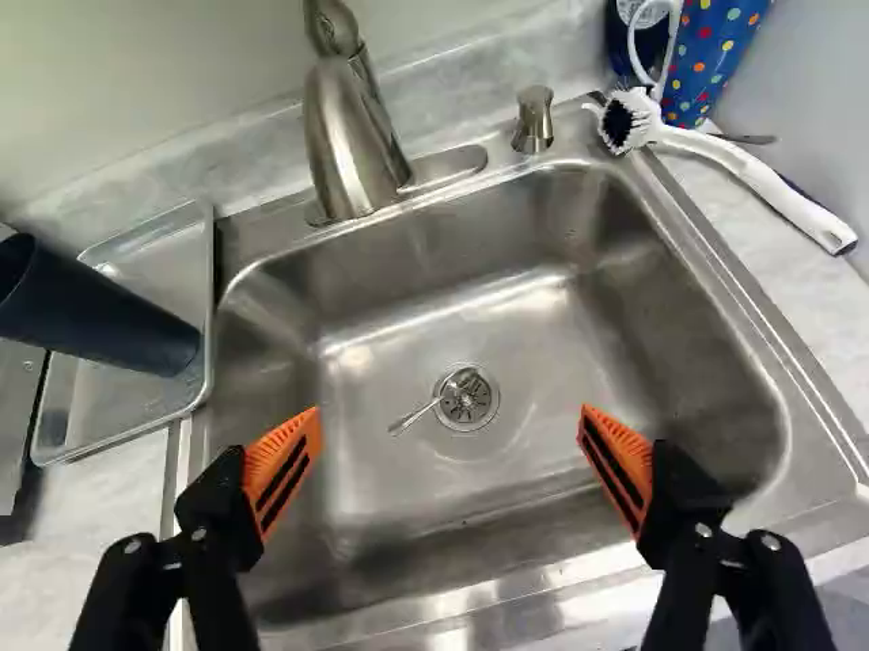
What's the depth to the dark cup at (110, 332) (metres)? Tell me briefly. 0.302 meters.
Find the distance between the drain and the camera. Give it in metres. Tell me briefly. About 0.531 meters.
Can you tell how far the faucet at (363, 172) is from the camera (metres)? Tell me briefly. Depth: 0.190 meters.
Hey, how wide's the drain (metres)? Tell me briefly. About 0.109 meters across.
dist the drain at (466, 407) to the dark cup at (110, 332) (metres)? Tell me briefly. Looks like 0.434 meters.
Distance from the white brush at (629, 121) to the faucet at (363, 172) (metres)? Tell me briefly. About 0.341 meters.
